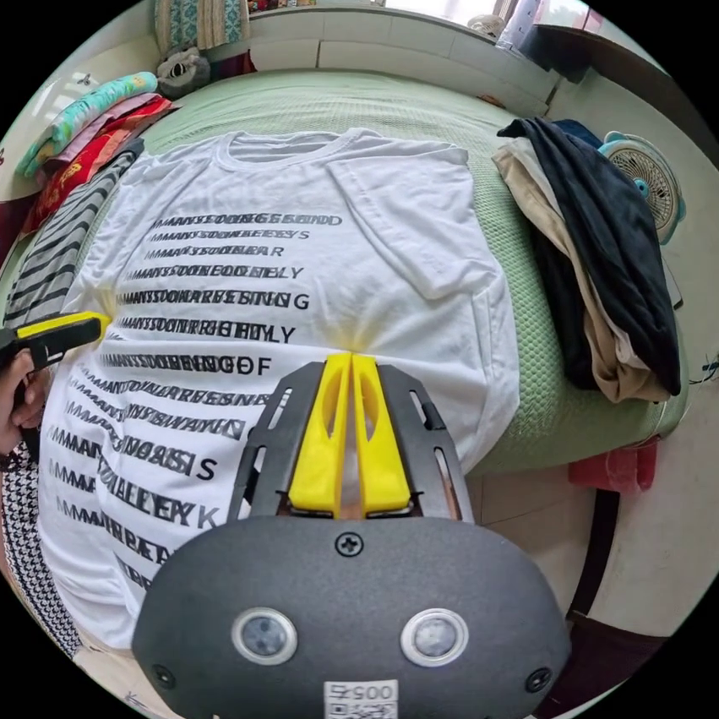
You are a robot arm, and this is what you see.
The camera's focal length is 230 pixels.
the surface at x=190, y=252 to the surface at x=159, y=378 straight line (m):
0.12
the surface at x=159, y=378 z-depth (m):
0.14
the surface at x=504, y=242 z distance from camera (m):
0.20
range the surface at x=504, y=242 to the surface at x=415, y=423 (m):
0.23
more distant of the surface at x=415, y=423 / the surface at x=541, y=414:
surface at x=541, y=414
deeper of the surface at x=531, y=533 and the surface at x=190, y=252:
surface at x=531, y=533
